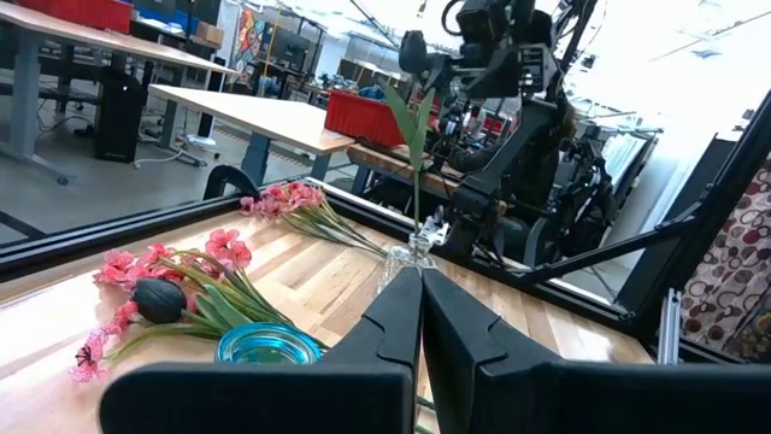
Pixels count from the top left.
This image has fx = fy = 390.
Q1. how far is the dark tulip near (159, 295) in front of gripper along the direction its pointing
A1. 200 mm.

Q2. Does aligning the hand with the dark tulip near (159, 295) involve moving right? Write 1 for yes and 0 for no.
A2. 0

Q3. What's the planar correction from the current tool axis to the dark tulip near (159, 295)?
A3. Left: 212 mm, down: 123 mm.

